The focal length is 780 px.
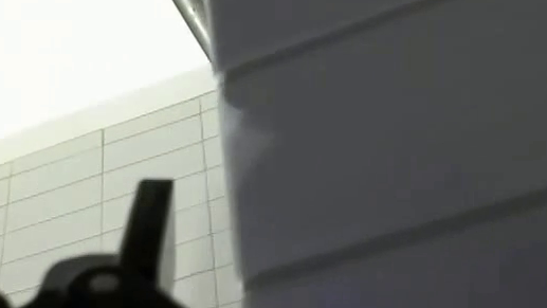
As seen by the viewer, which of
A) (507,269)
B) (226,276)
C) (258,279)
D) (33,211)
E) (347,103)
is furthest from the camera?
(33,211)

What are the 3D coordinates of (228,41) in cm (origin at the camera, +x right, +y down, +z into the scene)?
(-1.5, -3.7, 25.3)

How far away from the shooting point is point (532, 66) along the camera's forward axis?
0.204 m

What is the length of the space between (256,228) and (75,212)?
1488mm

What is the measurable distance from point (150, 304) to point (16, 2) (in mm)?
1565

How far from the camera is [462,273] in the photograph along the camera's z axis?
179 millimetres

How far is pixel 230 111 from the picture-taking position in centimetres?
23.5

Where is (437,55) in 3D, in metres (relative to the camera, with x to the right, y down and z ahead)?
(0.046, -0.028, 0.217)

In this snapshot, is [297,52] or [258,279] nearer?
[258,279]

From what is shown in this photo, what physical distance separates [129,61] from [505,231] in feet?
5.274

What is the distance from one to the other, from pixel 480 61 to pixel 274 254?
0.076m

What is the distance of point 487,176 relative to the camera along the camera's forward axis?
0.624 feet

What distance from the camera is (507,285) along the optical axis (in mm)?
173

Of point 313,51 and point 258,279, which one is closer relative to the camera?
point 258,279

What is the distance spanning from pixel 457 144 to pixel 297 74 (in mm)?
56

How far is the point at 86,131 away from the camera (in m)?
1.799

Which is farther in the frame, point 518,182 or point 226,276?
point 226,276

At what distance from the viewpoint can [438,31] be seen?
0.222 metres

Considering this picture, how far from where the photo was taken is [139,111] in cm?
178.0

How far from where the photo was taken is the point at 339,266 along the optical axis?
0.628 ft

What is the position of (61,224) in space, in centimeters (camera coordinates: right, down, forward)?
(-44.5, 14.9, 161.7)

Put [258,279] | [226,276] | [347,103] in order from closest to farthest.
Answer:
[258,279]
[347,103]
[226,276]

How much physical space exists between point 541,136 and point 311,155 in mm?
59
